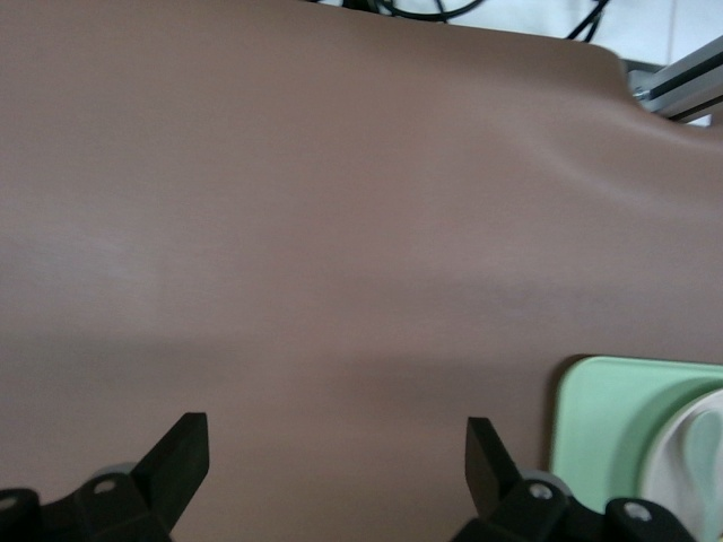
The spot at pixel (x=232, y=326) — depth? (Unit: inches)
about 13.3 inches

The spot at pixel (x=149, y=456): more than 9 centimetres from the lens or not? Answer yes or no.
yes

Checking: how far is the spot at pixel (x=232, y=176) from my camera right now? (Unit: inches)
about 13.4 inches

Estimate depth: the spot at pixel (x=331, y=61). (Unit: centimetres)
about 35.2 centimetres

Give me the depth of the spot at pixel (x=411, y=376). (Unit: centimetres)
about 35.6 centimetres

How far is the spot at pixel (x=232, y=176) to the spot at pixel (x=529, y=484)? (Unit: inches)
about 11.9 inches

